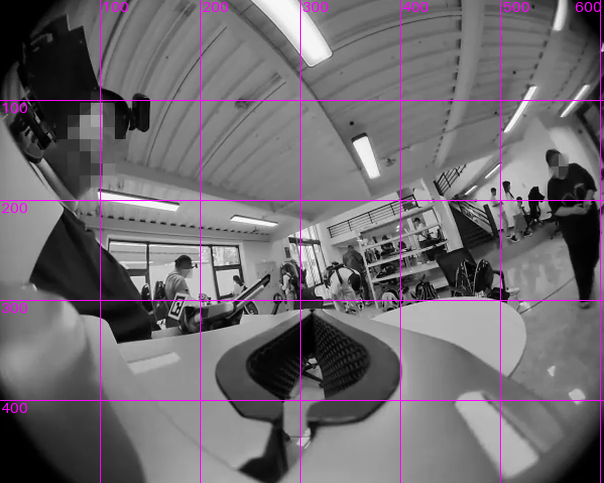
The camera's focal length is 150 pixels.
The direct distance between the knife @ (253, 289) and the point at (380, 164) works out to 3.35 meters.
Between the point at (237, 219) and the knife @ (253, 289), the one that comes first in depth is the knife @ (253, 289).
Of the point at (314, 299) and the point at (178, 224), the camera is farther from the point at (178, 224).
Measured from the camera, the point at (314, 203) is 3.88 meters away.
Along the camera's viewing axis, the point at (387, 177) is 3.25 meters out.
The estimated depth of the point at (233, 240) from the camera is 4.57 meters.
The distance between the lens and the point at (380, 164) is 2.66 meters.
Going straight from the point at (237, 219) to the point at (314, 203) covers 1.96 meters.
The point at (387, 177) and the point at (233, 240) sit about 4.71 meters from each other.
